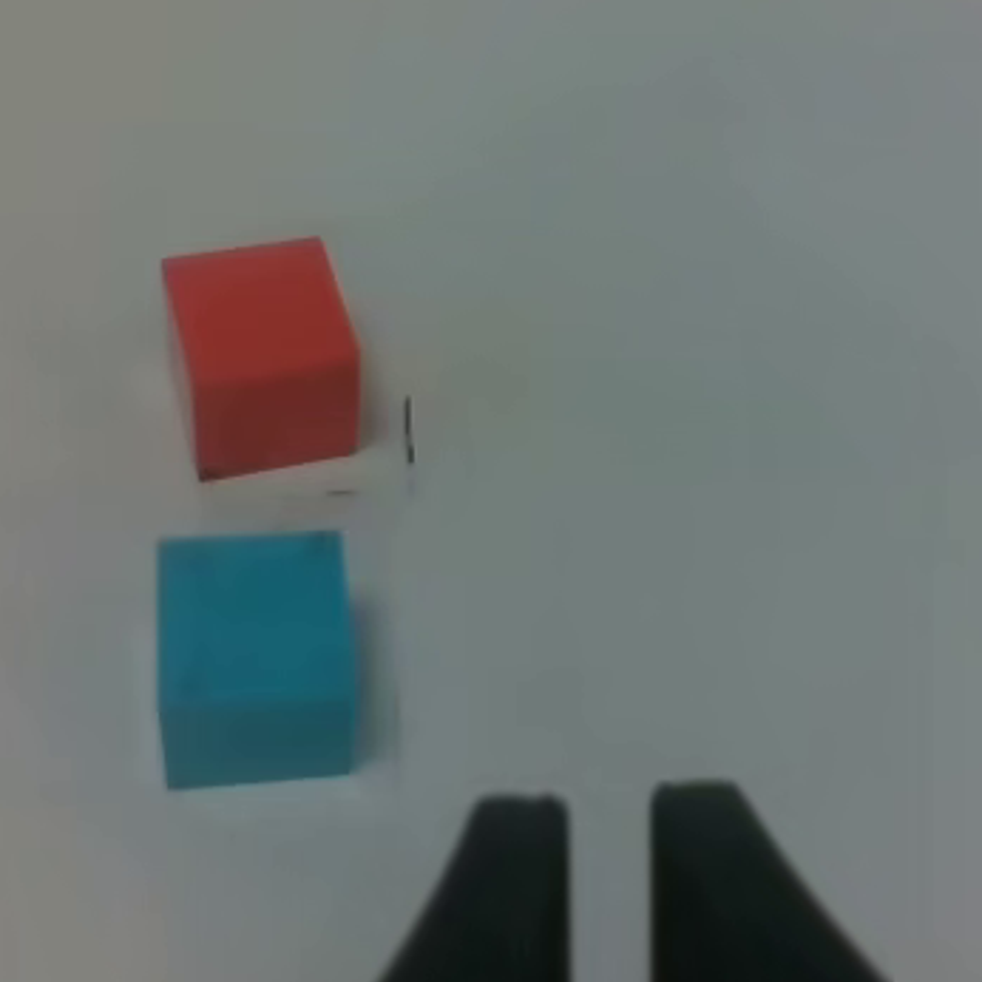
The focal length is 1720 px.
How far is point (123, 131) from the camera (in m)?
0.499
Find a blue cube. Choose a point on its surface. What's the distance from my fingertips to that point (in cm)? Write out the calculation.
Where the fingertips would meet: pixel (572, 873), depth ~ 12.0 cm
Blue cube: pixel (256, 617), depth ~ 36.4 cm
Forward = object depth - fingertip depth = 36.4 - 12.0 = 24.4 cm
Right of the fingertips ~ -6.1 cm
Down from the fingertips ~ 0.7 cm
Straight-line distance = sqrt(forward**2 + right**2 + down**2) = sqrt(24.4**2 + (-6.1)**2 + 0.7**2) = 25.2 cm
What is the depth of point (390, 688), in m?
0.398
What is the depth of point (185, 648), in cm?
35.8
